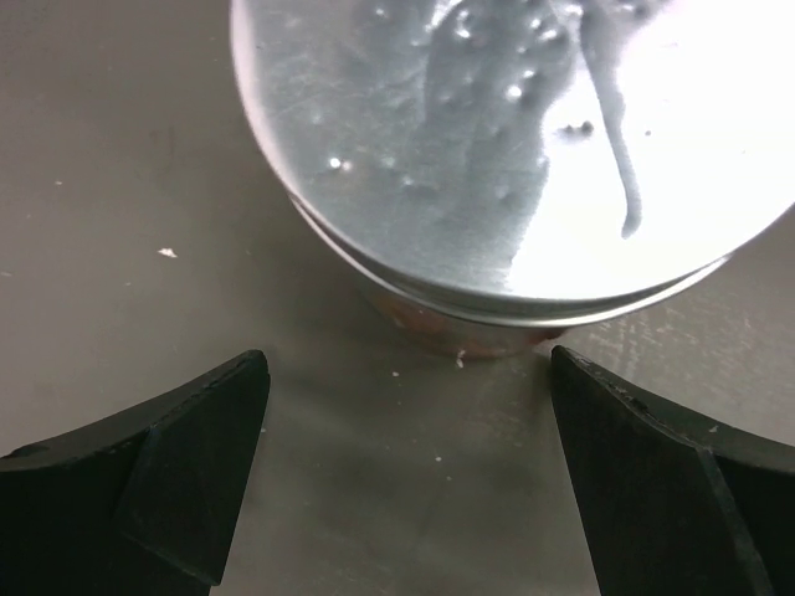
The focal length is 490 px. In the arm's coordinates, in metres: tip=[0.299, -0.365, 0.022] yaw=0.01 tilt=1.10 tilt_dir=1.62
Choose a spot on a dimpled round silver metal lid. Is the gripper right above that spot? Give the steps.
Dimpled round silver metal lid: pixel (514, 149)
Spot straight below the gripper: (408, 362)
Error right in the image ≈ 0.021 m
Error up in the image ≈ 0.019 m
Image right, in the arm's axes = (cos(yaw), sin(yaw)) = (cos(0.01), sin(0.01)) = (1.000, 0.010)
Image up, in the arm's axes = (-sin(yaw), cos(yaw)) = (-0.010, 1.000)
Move = error right · image right + error up · image up = 0.021 · (1.000, 0.010) + 0.019 · (-0.010, 1.000) = (0.021, 0.019) m
Goal = tip + move = (0.299, -0.365) + (0.021, 0.019) = (0.320, -0.346) m
Distance to move = √(0.021² + 0.019²) = 0.028 m
Lined up (within 0.02 m)? 0.028 ≥ 0.02, so no
